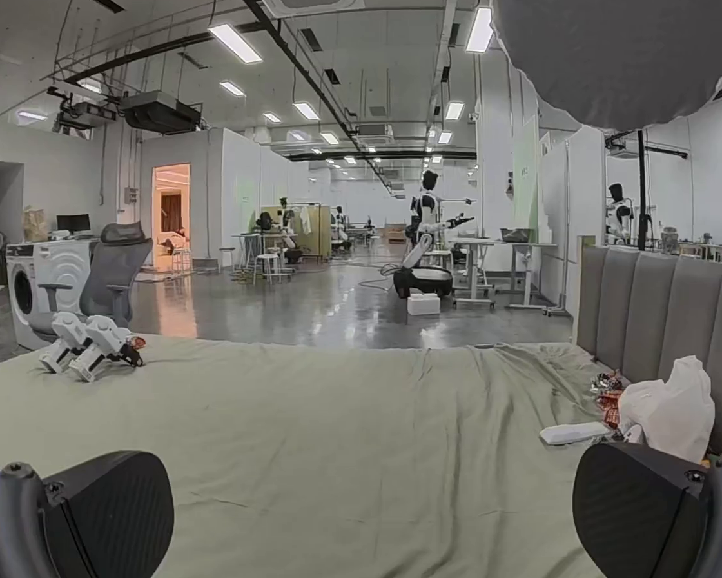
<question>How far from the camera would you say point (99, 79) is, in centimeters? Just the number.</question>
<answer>546.8</answer>
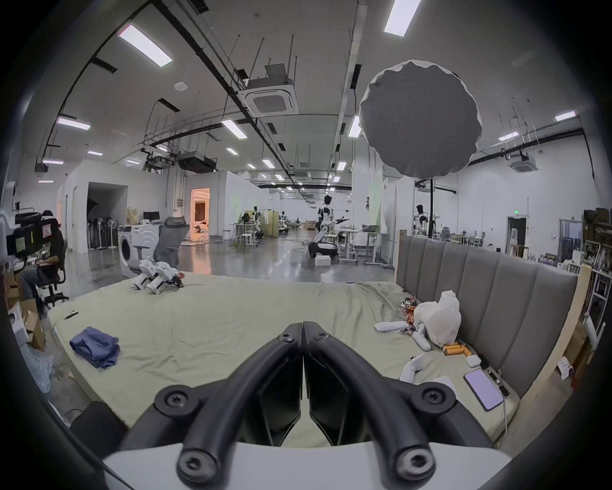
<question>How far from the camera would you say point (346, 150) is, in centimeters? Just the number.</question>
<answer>655.8</answer>
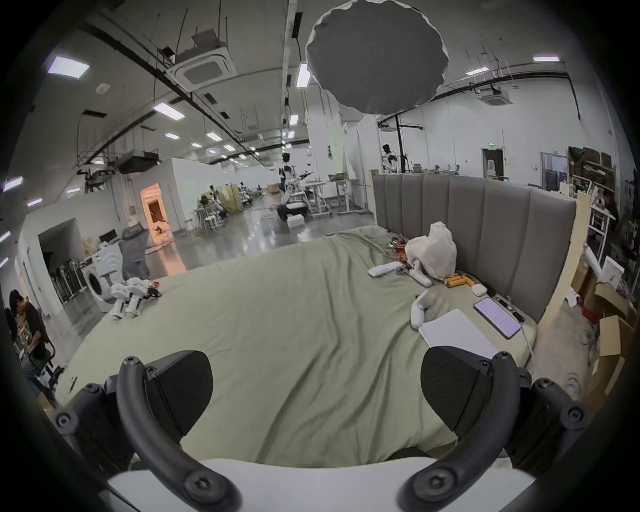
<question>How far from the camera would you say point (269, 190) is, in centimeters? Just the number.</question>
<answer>639.9</answer>
